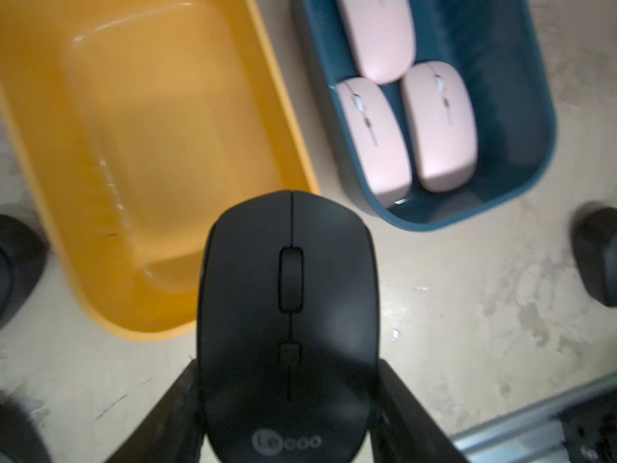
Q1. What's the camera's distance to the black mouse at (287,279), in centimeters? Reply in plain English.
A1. Looks like 7.4 cm.

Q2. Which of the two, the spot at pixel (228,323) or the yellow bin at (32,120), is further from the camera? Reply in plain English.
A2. That's the yellow bin at (32,120).

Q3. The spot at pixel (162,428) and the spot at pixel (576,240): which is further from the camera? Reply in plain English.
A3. It would be the spot at pixel (576,240).

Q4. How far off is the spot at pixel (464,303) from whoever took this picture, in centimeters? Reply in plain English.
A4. Depth: 26.8 cm.

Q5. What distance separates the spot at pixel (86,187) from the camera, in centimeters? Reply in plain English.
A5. It's 17.7 cm away.

